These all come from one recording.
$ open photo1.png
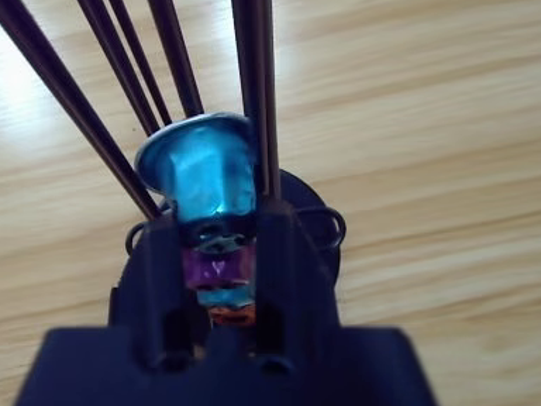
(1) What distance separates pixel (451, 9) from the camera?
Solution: 31.6 centimetres
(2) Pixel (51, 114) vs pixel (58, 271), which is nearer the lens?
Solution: Pixel (58, 271)
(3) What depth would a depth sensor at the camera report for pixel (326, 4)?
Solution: 32.1 centimetres
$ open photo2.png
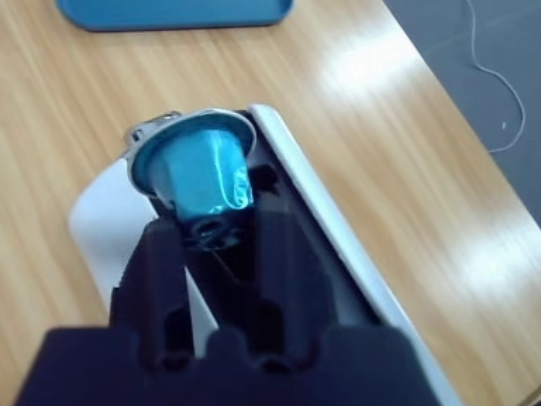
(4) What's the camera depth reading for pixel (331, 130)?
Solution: 44.1 centimetres
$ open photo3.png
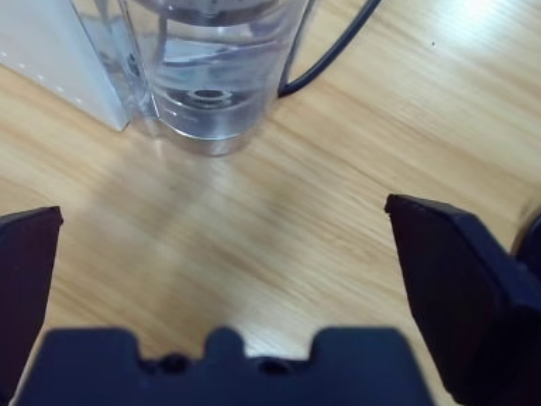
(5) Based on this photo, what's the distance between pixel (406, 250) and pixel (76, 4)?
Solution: 12.4 centimetres
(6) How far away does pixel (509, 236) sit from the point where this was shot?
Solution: 25.9 centimetres
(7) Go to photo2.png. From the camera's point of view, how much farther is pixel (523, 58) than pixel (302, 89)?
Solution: 131.7 centimetres
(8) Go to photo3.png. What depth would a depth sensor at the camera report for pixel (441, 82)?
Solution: 27.3 centimetres
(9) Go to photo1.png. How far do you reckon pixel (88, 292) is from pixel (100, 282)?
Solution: 0.9 centimetres
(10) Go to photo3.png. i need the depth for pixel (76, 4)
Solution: 13.1 centimetres
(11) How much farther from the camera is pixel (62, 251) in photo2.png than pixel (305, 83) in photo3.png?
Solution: 6.4 centimetres
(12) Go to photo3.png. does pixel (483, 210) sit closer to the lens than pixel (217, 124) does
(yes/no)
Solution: No
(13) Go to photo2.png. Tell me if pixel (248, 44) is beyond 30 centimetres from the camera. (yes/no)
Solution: Yes
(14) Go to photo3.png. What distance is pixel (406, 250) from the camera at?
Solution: 11.5 centimetres
